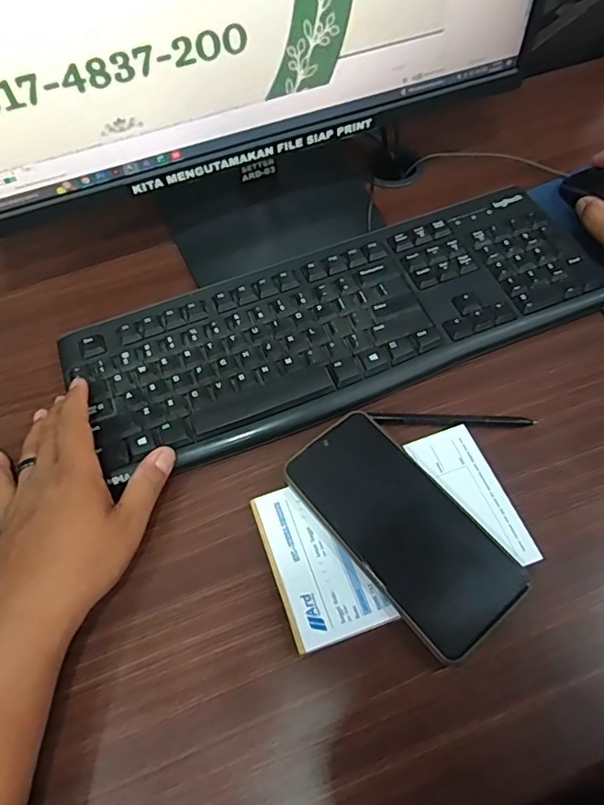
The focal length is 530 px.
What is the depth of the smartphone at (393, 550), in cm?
35.5
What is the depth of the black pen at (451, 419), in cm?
39.7
